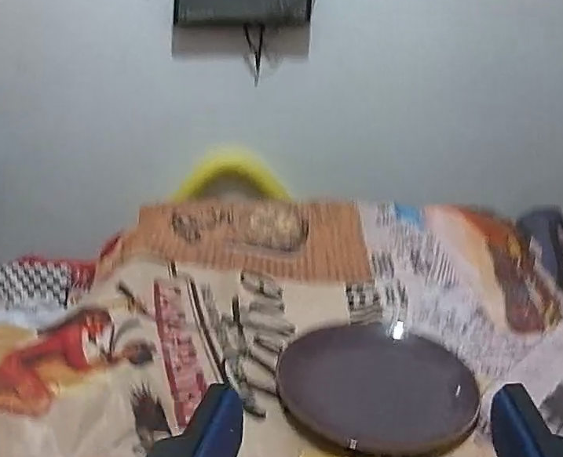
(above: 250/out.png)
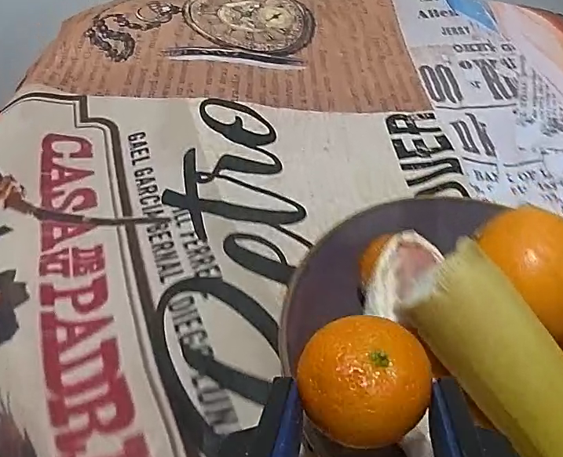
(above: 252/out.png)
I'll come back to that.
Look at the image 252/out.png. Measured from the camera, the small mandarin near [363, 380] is 0.10 metres away.
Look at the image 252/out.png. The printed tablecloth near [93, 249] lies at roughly 0.26 metres from the camera.
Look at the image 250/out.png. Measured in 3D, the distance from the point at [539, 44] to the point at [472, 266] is 1.19 metres.
